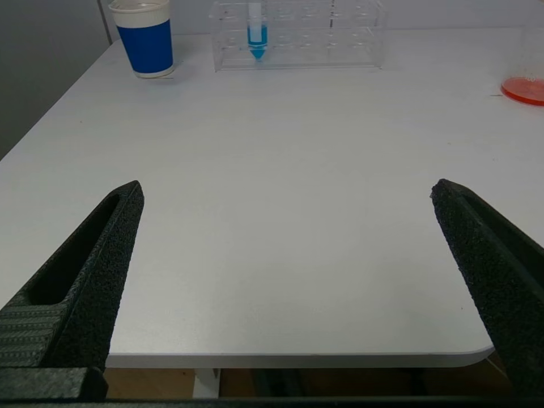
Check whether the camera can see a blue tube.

Yes

